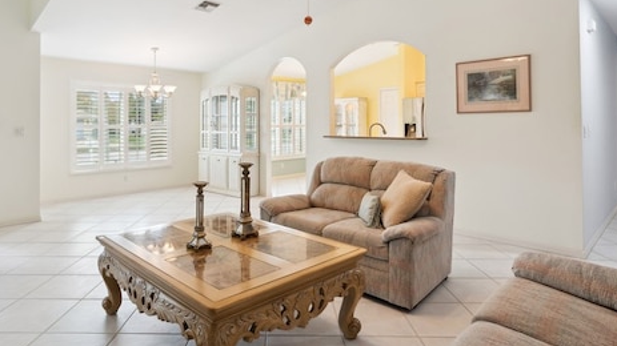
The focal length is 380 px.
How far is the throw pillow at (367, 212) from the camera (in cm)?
299.6
